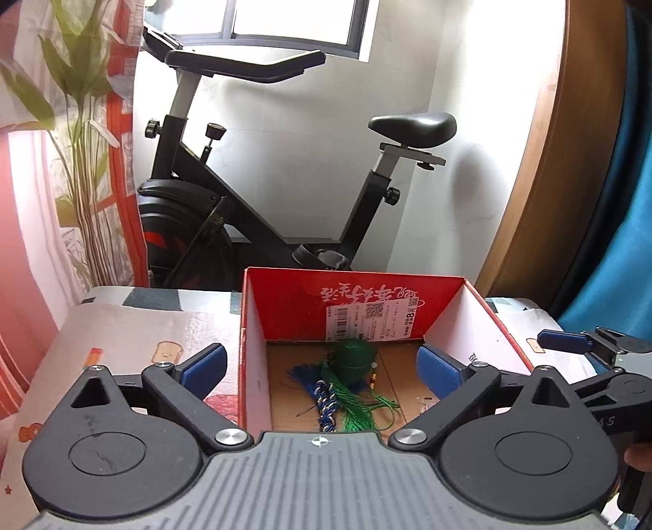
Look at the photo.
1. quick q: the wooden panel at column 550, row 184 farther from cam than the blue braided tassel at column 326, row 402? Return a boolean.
true
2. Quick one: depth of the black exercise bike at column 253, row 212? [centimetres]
I'd say 81 cm.
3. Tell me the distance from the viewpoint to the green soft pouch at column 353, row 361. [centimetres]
That's 35 cm.
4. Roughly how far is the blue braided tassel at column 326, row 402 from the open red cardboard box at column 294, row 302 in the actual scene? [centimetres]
They're about 13 cm apart.
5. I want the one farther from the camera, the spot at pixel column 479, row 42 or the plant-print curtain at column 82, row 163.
The spot at pixel column 479, row 42 is the farther one.
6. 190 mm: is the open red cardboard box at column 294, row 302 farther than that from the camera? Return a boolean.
true
